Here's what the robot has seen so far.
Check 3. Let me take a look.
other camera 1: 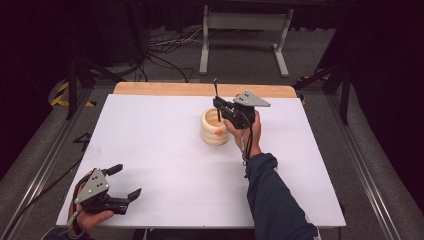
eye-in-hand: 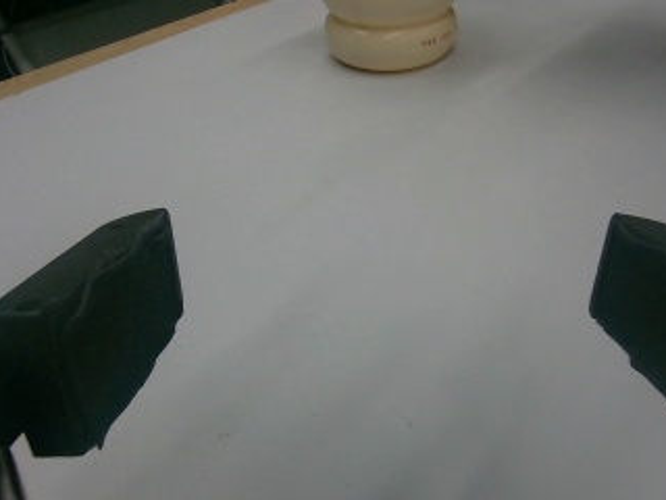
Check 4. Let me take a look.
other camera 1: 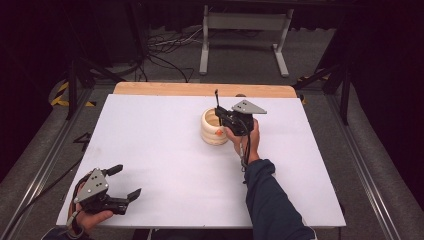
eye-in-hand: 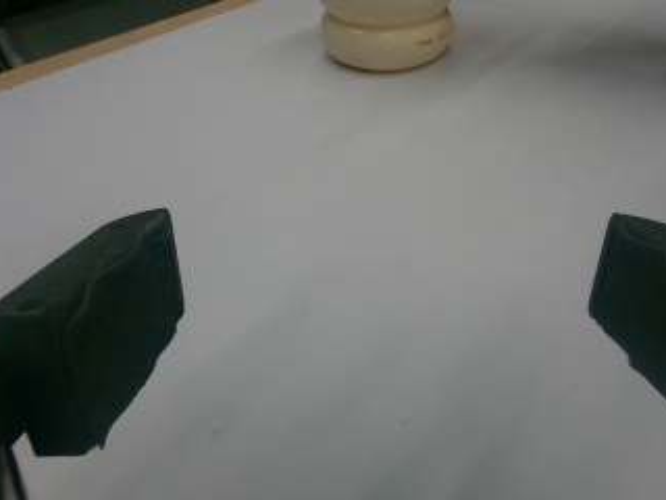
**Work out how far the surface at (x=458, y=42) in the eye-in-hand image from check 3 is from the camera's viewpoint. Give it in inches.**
Roughly 14.6 in.

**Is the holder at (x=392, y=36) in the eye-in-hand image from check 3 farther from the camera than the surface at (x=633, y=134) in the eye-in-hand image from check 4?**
Yes.

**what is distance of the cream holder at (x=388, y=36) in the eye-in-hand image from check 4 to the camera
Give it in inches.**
Roughly 12.4 in.

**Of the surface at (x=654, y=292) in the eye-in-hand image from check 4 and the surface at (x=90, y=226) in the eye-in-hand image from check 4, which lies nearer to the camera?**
The surface at (x=654, y=292) in the eye-in-hand image from check 4.

